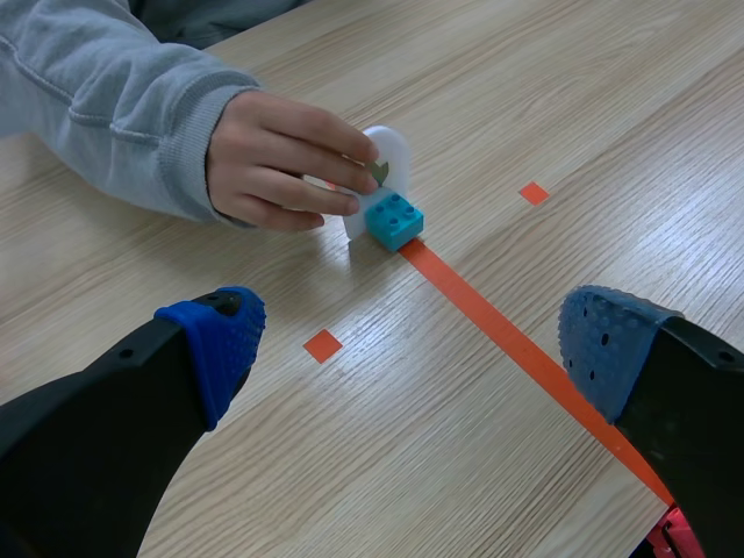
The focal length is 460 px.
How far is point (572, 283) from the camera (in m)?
0.336
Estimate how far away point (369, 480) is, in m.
0.272
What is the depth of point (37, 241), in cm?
38.3
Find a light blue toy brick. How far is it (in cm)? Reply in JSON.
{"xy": [393, 220], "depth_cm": 34.4}
